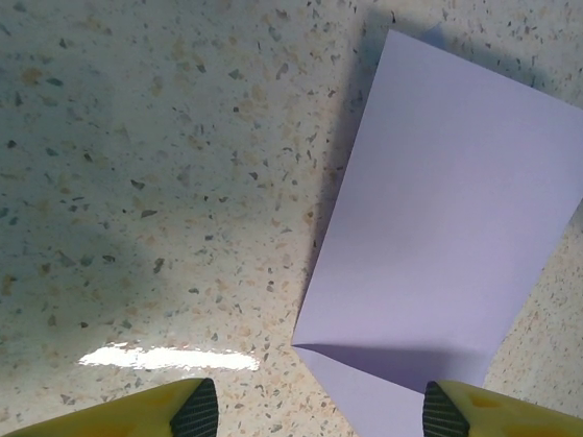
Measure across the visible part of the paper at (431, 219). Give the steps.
Actual size: about 13.1 cm
Opposite edges: (335, 402), (506, 79)
Apparent size = sqrt((506 - 335)^2 + (402 - 79)^2) = 365 px
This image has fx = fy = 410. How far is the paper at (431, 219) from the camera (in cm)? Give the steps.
Distance = focal length * actual size / apparent size = 410 * 13.1 / 365 = 14.7 cm
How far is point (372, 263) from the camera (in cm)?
14.5
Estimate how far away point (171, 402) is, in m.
0.075
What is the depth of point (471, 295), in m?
0.162
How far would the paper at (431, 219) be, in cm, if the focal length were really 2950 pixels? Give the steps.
Distance = focal length * actual size / apparent size = 2950 * 13.1 / 365 = 105.9 cm
